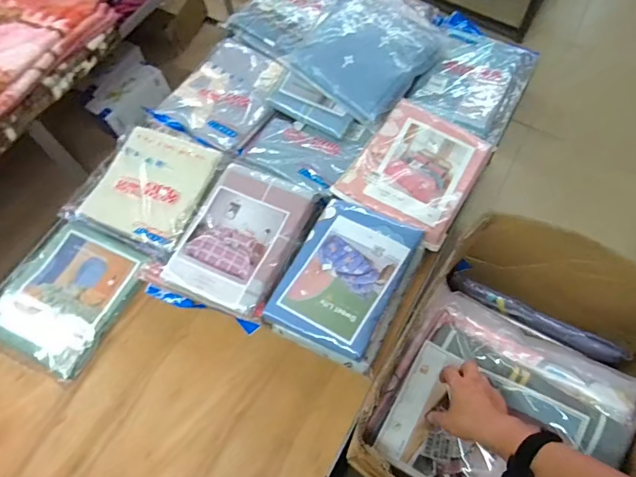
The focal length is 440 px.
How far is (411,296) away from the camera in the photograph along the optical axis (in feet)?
3.477

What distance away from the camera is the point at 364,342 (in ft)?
3.079

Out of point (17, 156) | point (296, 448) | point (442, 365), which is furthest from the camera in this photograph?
point (17, 156)

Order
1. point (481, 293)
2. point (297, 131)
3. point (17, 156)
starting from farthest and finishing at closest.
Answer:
point (17, 156)
point (297, 131)
point (481, 293)

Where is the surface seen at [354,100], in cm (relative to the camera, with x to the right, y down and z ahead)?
(10.5, -36.7, 122.3)

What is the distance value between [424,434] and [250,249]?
23.62 inches

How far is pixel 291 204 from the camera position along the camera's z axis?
1.117 m

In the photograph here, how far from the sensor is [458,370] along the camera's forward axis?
0.650 meters

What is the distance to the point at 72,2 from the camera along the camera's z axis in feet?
4.537

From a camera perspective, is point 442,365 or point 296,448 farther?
point 296,448

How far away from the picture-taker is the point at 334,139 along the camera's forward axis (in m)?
1.240

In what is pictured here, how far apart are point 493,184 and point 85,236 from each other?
1567mm

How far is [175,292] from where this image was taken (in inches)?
41.26

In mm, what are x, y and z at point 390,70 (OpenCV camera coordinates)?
(204, -453, 1243)

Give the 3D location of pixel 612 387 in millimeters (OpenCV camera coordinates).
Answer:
(484, 244, 669)

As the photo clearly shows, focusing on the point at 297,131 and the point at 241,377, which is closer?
the point at 241,377

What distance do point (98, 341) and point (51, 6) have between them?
0.976 m

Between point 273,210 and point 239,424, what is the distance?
1.694 feet

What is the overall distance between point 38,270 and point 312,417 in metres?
0.759

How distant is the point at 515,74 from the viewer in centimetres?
129.1

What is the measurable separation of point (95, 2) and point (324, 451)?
1.391 metres

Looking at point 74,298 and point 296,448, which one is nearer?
point 296,448

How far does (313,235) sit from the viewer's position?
110.6 cm
